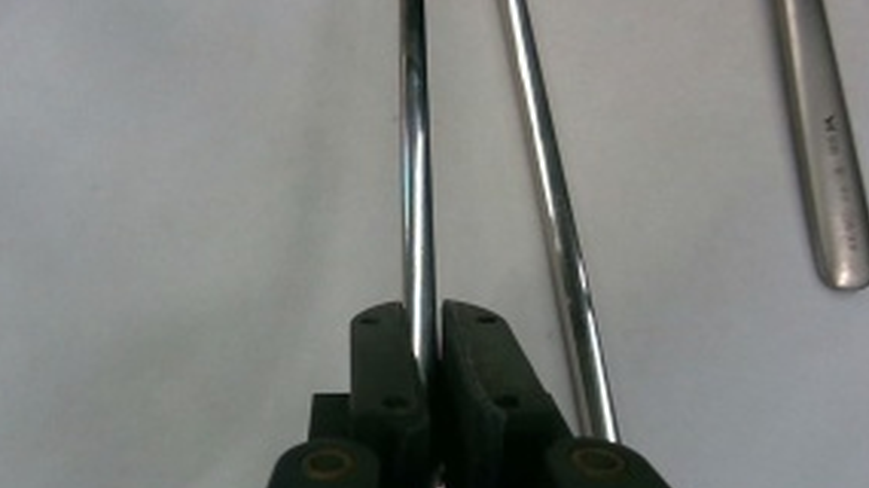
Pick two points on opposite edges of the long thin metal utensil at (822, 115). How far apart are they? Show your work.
True size ≈ 1.2 cm
Edge pixels: (793, 121), (847, 111)
Apparent size = √((847 − 793)² + (121 − 111)²) = 55 px
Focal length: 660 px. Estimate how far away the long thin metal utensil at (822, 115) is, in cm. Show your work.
Depth = focal length × true size ÷ apparent size = 660 × 1.2 ÷ 55 = 14.4 cm
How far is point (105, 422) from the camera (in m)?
0.14
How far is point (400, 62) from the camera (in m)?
0.14
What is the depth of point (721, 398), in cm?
14.6
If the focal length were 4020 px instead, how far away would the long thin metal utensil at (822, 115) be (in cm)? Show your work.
Depth = focal length × true size ÷ apparent size = 4020 × 1.2 ÷ 55 = 87.7 cm
